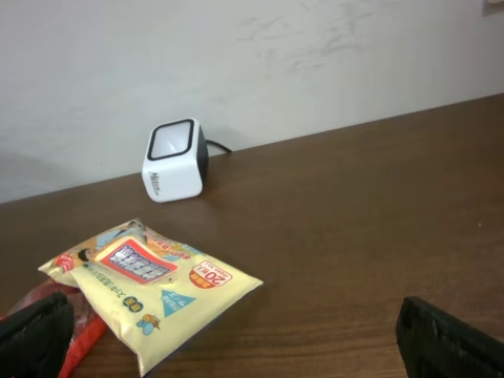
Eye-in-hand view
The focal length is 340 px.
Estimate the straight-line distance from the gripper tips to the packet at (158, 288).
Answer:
0.227 m
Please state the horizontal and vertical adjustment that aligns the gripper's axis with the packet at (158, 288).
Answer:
left by 0.069 m / down by 0.137 m
